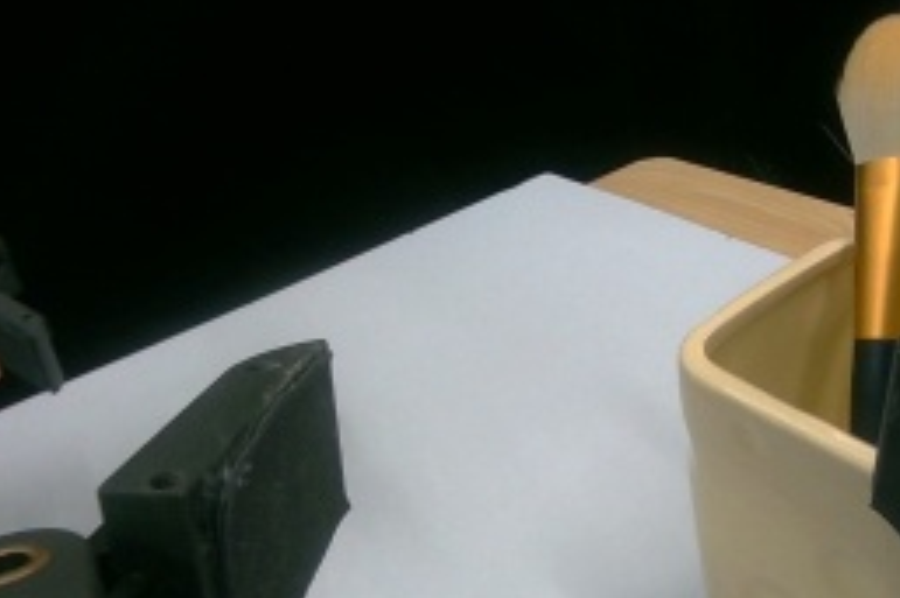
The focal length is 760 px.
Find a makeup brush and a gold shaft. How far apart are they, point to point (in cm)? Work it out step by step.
Makeup brush: at (894, 78), depth ≈ 19.2 cm
Gold shaft: at (887, 176), depth ≈ 19.4 cm
Gap across the image ≈ 2.4 cm
Depth gap = 19.4 − 19.2 = 0.2 cm
Distance = √(gap across the image² + depth gap²) = √(2.4² + 0.2²) = 2.4 cm
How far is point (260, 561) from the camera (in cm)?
7.9
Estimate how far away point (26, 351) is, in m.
0.231
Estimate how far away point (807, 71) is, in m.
1.278
